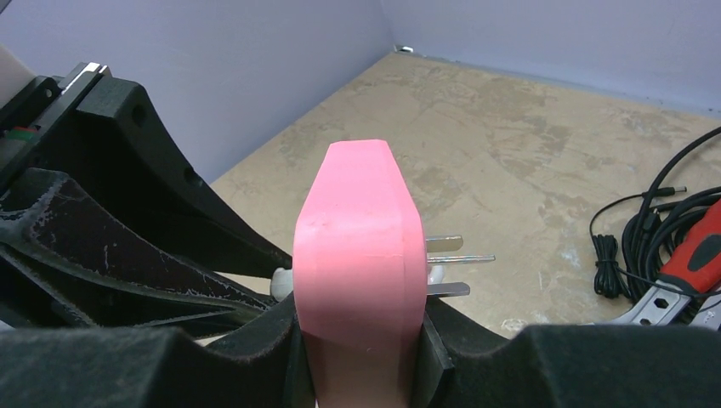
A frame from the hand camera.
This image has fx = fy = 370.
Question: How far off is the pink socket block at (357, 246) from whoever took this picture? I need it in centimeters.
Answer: Around 8.1 centimeters

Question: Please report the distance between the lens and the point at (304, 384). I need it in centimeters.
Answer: Around 8.6 centimeters

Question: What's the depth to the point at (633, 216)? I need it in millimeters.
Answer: Around 355 millimeters

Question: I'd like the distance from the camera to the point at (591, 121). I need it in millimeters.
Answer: Around 454 millimeters

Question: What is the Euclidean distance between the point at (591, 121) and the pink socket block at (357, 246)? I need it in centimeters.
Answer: Around 48.1 centimeters

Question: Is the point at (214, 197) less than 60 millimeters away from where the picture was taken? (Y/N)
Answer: N

